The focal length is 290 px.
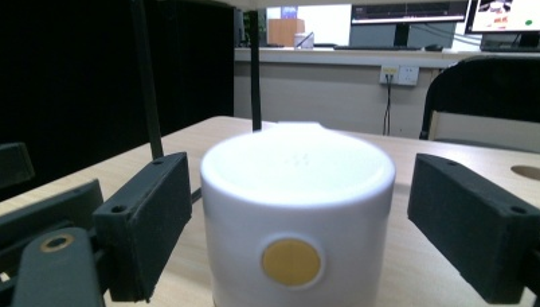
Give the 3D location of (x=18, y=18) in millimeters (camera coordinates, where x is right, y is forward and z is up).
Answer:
(-827, 956, 444)

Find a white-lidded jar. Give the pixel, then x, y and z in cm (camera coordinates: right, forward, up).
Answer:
(297, 212), at (0.6, 6.7, -1.3)

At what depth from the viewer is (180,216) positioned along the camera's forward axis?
9.3 cm

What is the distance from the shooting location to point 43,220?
11.0cm

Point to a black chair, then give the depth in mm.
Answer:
(500, 90), 733 mm

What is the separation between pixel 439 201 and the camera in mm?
86

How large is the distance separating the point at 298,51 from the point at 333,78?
0.233m

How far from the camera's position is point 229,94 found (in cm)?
143.3

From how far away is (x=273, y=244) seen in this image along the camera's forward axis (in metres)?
0.071

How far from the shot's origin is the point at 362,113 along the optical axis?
151.3 centimetres

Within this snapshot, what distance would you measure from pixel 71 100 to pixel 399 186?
1269 millimetres

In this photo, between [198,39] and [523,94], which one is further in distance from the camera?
[198,39]

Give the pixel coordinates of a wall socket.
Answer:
(399, 74)

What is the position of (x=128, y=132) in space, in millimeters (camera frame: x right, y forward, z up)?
(-679, 1400, 100)

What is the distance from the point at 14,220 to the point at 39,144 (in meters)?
1.240

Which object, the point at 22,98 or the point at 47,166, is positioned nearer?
the point at 22,98

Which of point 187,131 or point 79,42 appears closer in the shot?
point 187,131

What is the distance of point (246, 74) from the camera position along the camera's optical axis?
67.47 inches

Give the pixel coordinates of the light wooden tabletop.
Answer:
(453, 272)

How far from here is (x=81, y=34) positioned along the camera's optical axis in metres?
1.143

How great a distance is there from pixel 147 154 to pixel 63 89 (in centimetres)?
94.3
